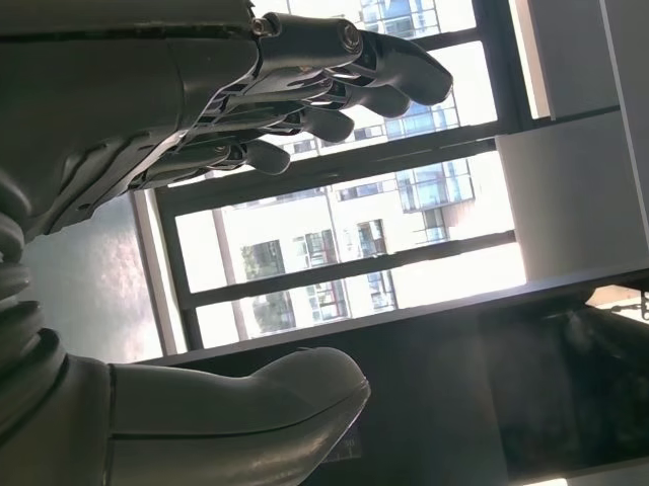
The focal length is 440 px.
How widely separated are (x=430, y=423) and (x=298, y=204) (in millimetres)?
1922

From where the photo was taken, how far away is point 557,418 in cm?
30.7

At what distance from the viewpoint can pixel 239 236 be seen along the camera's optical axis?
220.3cm

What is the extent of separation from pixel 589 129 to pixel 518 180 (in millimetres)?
391

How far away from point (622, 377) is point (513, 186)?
5.854 feet

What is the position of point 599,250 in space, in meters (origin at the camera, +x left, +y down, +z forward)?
(-1.189, 0.032, 1.876)

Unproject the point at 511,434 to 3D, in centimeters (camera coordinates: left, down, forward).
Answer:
(-13.2, 13.6, 30.6)

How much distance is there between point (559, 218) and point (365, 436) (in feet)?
6.22

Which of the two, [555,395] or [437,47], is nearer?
[555,395]

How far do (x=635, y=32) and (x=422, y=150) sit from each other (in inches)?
39.23

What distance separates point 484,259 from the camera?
82.44 inches

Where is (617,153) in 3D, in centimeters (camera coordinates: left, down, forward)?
(-128.8, -39.6, 191.3)

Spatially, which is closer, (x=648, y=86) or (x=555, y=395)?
(x=555, y=395)

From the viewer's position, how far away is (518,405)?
0.31m

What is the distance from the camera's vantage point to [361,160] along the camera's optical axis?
2.10 m

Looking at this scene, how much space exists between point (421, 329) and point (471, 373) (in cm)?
4.7

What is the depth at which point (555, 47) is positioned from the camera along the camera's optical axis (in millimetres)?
1943

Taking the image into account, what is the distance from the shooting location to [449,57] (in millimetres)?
2075

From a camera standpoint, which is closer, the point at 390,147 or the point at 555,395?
the point at 555,395

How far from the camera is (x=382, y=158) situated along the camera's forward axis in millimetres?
2096

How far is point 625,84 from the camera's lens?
1853mm
